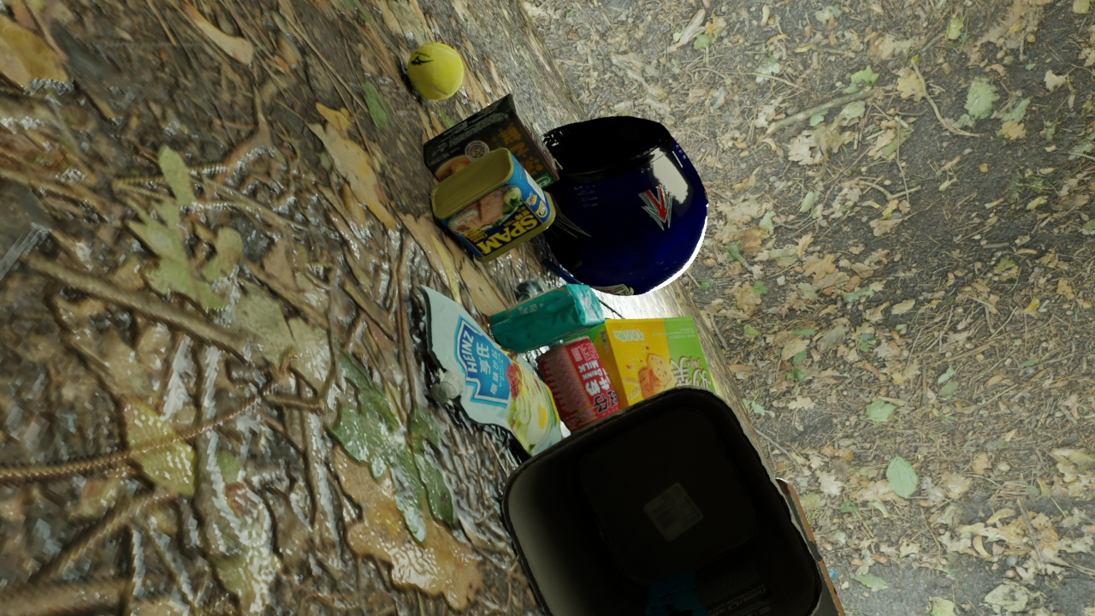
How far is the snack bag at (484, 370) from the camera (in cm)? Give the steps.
Edge pixels: (426, 310), (568, 433)
Actual size parallel to the image plane ≈ 16.0 cm
Apparent size = √((568 - 426)² + (433 - 310)²) = 188 px
Focal length ≈ 780 px
Depth = focal length · actual size / apparent size = 780 · 16.0 / 188 = 66.4 cm
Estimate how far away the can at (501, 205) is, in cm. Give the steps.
Edge pixels: (446, 230), (533, 178)
Actual size parallel to the image plane ≈ 10.4 cm
Apparent size = √((533 - 446)² + (230 - 178)²) = 101 px
Depth = focal length · actual size / apparent size = 780 · 10.4 / 101 = 80.3 cm
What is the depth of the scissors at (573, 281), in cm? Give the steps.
Edge pixels: (542, 259), (623, 317)
Actual size parallel to the image plane ≈ 14.1 cm
Apparent size = √((623 - 542)² + (317 - 259)²) = 100 px
Depth = focal length · actual size / apparent size = 780 · 14.1 / 100 = 110.0 cm
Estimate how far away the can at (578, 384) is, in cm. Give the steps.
Edge pixels: (559, 343), (596, 421)
Actual size parallel to the image plane ≈ 9.3 cm
Apparent size = √((596 - 559)² + (421 - 343)²) = 86 px
Depth = focal length · actual size / apparent size = 780 · 9.3 / 86 = 84.3 cm
